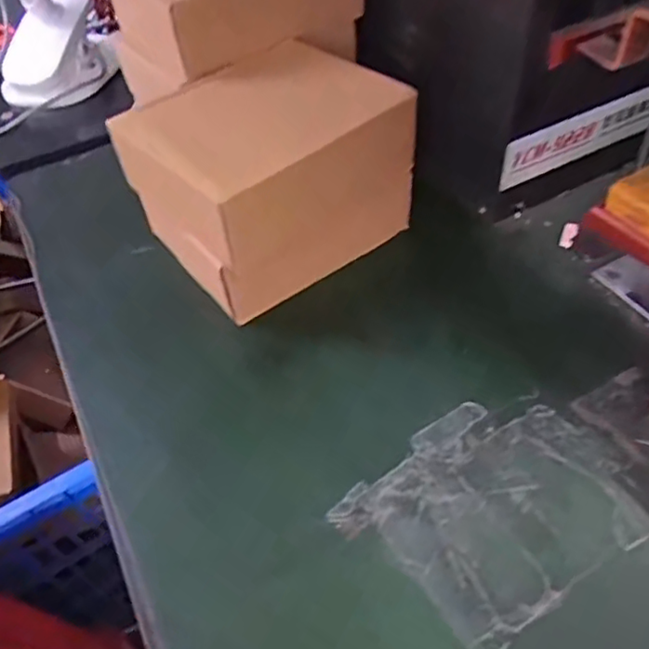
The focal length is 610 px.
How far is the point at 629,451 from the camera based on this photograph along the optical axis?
13.40 inches

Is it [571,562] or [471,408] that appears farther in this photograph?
[471,408]

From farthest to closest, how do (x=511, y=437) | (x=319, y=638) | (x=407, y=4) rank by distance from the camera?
(x=407, y=4) > (x=511, y=437) > (x=319, y=638)

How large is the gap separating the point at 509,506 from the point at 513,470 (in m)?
0.021

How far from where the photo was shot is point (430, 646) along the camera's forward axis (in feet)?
0.924

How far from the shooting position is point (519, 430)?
1.157 ft

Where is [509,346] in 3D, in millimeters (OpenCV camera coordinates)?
(122, 14, 398)

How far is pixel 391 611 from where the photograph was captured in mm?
295

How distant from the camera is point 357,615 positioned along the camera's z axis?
295 millimetres

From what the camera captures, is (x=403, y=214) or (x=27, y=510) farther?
(x=27, y=510)

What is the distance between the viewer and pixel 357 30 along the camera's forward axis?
511mm

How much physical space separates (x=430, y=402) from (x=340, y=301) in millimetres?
114

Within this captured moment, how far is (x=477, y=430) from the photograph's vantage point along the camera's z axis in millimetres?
356

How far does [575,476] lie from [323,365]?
0.535 ft

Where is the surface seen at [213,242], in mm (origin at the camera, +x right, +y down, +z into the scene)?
(-69, -51, 380)

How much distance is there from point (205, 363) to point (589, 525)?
249 mm

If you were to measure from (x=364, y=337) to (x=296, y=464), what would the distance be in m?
0.112

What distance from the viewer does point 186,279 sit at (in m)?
0.462

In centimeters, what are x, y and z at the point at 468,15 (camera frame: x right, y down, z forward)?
(9.6, -20.6, 40.5)

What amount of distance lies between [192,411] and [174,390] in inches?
0.92

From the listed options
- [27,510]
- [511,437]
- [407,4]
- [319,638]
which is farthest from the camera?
[27,510]

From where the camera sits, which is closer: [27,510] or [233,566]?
[233,566]

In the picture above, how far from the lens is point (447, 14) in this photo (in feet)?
1.390
